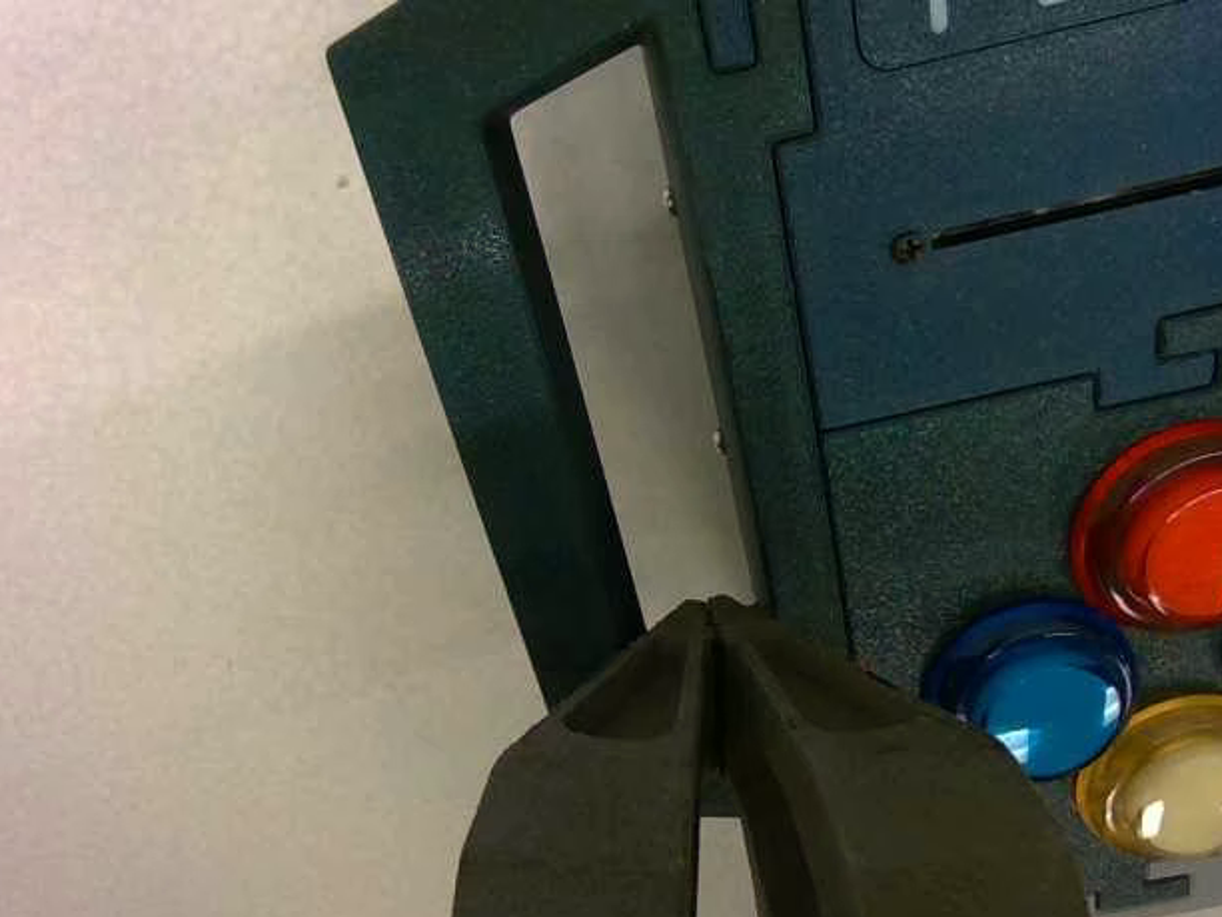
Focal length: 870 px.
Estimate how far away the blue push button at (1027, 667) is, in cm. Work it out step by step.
Physical size ≈ 2.8 cm
Edges: (969, 625), (1117, 733)
Size in the image = sqrt((1117 - 969)^2 + (733 - 625)^2) = 183 px
Distance from the camera = focal length * physical size / size in the image = 870 * 2.8 / 183 = 13.3 cm
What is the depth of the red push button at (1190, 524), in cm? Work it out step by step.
Physical size ≈ 2.9 cm
Edges: (1190, 422), (1190, 630)
Size in the image = 630 - 422 = 208 px
Distance from the camera = focal length * physical size / size in the image = 870 * 2.9 / 208 = 12.1 cm
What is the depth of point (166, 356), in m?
0.192
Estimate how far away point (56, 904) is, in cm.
25.6
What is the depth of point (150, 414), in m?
0.197
